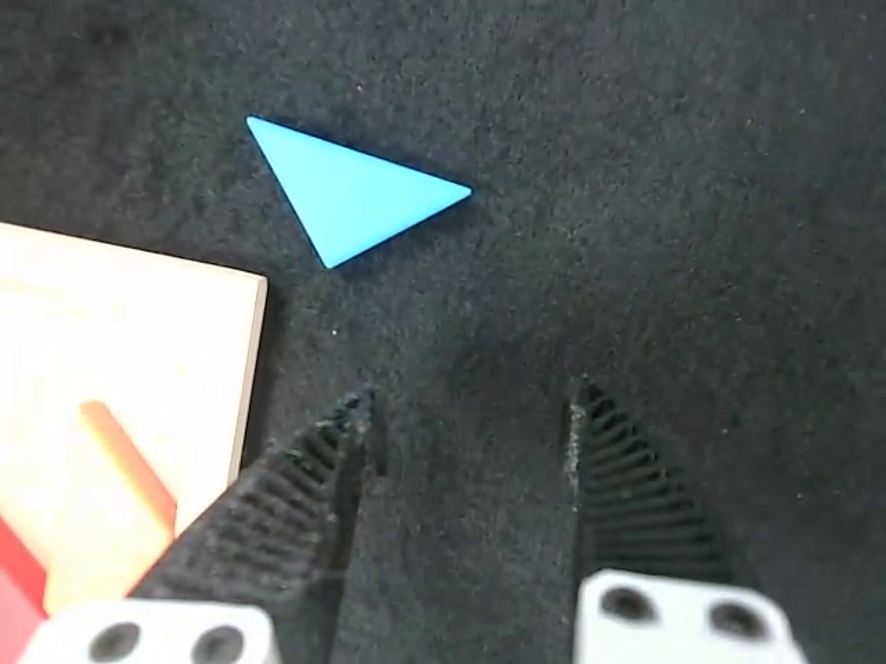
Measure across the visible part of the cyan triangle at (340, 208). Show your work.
Actual size ≈ 2.5 cm
Endpoints: (322, 265), (360, 150)
Apparent size = √((360 - 322)² + (265 - 150)²) = 121 px
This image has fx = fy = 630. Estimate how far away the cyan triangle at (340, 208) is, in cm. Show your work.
Distance from the camera = focal length · actual size / apparent size = 630 · 2.5 / 121 = 13.0 cm
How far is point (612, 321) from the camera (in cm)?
14.3
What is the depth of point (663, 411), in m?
0.147
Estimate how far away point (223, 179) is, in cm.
13.7
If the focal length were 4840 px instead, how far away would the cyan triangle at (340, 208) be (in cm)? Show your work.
Distance from the camera = focal length · actual size / apparent size = 4840 · 2.5 / 121 = 100.0 cm
